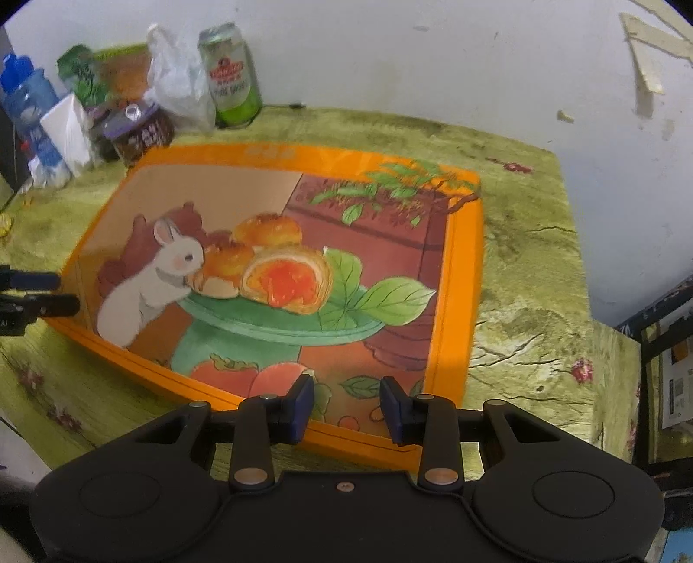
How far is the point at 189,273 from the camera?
22.5 cm

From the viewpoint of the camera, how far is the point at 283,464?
0.679 feet

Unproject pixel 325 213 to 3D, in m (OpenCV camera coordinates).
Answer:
(-0.017, -0.067, 0.243)

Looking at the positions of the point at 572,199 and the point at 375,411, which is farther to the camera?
the point at 572,199

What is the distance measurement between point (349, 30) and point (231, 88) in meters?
0.181

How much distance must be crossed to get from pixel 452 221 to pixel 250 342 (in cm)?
16.9

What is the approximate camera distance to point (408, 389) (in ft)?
0.570

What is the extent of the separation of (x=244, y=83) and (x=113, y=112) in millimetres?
238

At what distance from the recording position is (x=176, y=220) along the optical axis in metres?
0.252

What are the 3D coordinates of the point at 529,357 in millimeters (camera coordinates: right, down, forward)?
(153, 47, 239)

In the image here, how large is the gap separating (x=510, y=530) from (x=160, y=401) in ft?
0.889

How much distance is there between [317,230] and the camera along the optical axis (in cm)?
23.6

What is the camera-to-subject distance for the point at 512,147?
1.236 ft

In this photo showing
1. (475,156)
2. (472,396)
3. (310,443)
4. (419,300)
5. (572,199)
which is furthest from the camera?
(572,199)

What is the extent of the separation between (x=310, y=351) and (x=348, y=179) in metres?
0.152

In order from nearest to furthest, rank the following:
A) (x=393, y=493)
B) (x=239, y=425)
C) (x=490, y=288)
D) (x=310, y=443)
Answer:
(x=393, y=493) → (x=239, y=425) → (x=310, y=443) → (x=490, y=288)

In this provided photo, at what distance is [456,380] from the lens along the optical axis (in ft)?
0.574

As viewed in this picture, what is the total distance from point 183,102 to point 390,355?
432 mm

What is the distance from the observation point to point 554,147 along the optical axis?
365 millimetres

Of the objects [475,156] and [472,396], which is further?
[475,156]

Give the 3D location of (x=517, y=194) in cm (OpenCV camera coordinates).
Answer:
(20.0, -12.5, 33.0)

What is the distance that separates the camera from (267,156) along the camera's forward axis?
0.284 m

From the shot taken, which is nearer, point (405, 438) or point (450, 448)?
point (450, 448)
